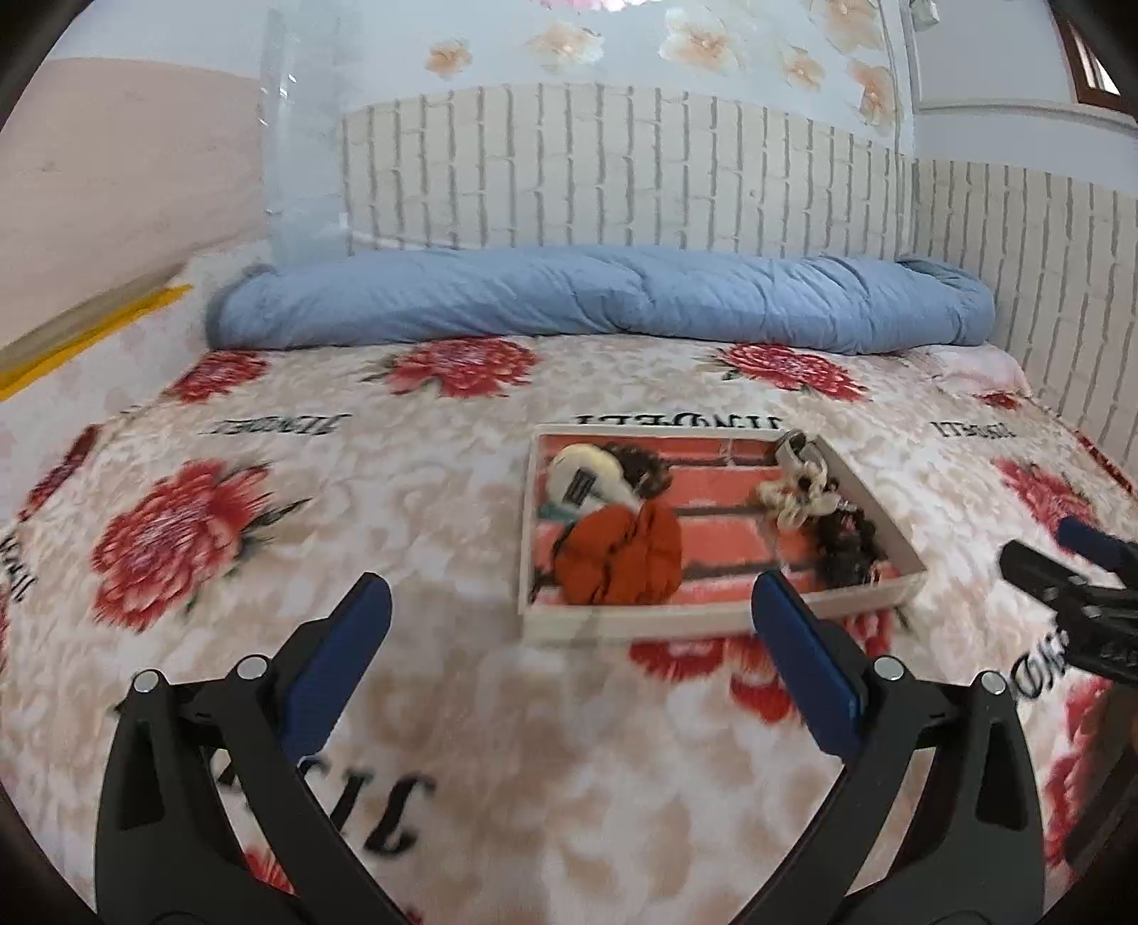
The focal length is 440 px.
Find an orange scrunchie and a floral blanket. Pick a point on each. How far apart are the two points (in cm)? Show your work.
Orange scrunchie: pixel (614, 557), depth ≈ 27.7 cm
Floral blanket: pixel (499, 778), depth ≈ 18.8 cm
Offset across the image ≈ 12.8 cm
Depth offset = 27.7 − 18.8 = 8.9 cm
Distance = √(offset across the image² + depth offset²) = √(12.8² + 8.9²) = 15.6 cm
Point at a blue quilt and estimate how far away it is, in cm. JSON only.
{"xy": [381, 297], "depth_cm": 78.2}
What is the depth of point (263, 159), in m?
0.83
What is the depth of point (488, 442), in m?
0.49
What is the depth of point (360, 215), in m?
1.05
